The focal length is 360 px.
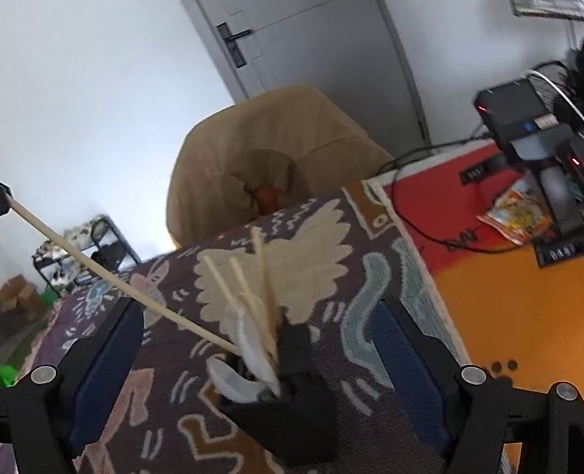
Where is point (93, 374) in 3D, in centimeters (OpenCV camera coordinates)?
(-4.7, 3.5, 7.4)

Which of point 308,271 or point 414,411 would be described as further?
point 308,271

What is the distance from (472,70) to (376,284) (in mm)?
932

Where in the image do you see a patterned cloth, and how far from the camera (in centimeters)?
(338,272), 44.8 centimeters

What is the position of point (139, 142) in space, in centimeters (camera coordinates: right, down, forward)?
(-80.1, -49.4, 173.8)

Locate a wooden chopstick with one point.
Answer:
[153, 304]

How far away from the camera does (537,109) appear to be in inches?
13.25

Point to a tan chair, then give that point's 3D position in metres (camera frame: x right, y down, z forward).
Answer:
(280, 150), at (-0.024, -0.182, 0.751)

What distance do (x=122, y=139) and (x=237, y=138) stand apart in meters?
1.252

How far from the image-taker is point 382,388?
11.74 inches

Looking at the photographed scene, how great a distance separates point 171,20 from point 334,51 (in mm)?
794

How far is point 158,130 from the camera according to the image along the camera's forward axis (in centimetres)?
170.9

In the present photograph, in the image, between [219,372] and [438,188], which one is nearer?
[219,372]

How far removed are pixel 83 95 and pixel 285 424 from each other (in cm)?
192.4

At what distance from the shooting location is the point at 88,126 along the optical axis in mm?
1654

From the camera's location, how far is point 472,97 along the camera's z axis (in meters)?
1.053

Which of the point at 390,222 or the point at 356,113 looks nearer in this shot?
the point at 390,222

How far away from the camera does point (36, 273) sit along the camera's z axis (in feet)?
7.332

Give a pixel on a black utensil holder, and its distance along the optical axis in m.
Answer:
[289,407], 0.202 m

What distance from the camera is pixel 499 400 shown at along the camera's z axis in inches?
2.68

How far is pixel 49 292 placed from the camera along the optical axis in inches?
82.57
